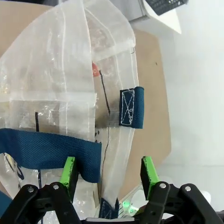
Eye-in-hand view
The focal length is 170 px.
Compared to the navy strap handle at x=35, y=149, how much farther from the lens is the spot at pixel x=148, y=67? Answer: 0.53 m.
Compared to the spot at pixel x=62, y=152, how much farther from the lens is the spot at pixel x=170, y=32? Answer: 1.18 m.
Compared to the spot at pixel x=147, y=35, how much farther from the lens is the spot at pixel x=175, y=129? Answer: 0.76 m.
What's the depth to the spot at pixel x=147, y=41? Answer: 0.68 m.
